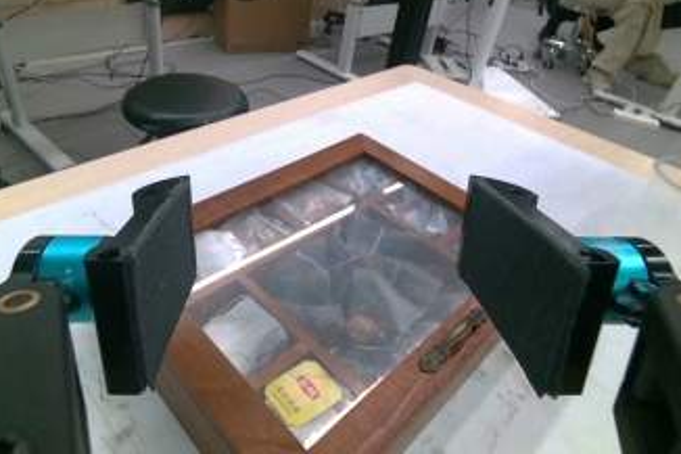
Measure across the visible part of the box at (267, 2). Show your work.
Physical span ≈ 55.3 cm
Edge pixels: (214, 2), (310, 2)
Span in the image = 310 - 214 = 96 px
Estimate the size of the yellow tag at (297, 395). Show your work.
Physical span ≈ 3.2 cm
Edge pixels: (276, 411), (327, 375)
Span in the image = √((327 - 276)² + (411 - 375)²) = 62 px
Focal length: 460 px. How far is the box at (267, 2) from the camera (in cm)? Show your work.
Distance from the camera = focal length × physical span / span in the image = 460 × 55.3 / 96 = 265.0 cm
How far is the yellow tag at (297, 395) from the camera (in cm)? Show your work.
Distance from the camera = focal length × physical span / span in the image = 460 × 3.2 / 62 = 23.7 cm
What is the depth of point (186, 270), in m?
0.114
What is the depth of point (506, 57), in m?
2.855
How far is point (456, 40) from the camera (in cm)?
300.8
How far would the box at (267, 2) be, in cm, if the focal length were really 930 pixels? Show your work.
Distance from the camera = focal length × physical span / span in the image = 930 × 55.3 / 96 = 535.7 cm
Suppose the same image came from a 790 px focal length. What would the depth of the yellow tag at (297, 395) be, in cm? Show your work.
Distance from the camera = focal length × physical span / span in the image = 790 × 3.2 / 62 = 40.8 cm
